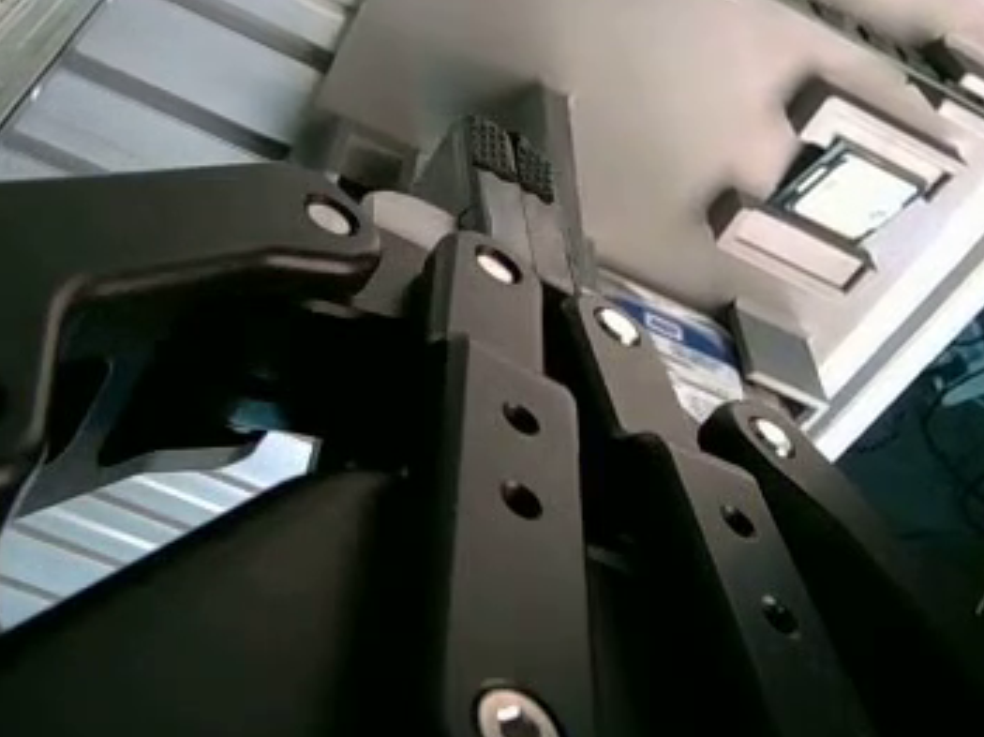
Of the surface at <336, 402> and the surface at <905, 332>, the surface at <336, 402> is higher.
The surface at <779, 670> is 29.7 cm above the table.
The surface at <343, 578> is 29.5 cm above the table.
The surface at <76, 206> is 26.7 cm above the table.
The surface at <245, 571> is 29.7 cm above the table.
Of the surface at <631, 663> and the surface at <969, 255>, the surface at <631, 663> is higher.
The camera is 34.9 cm above the table.
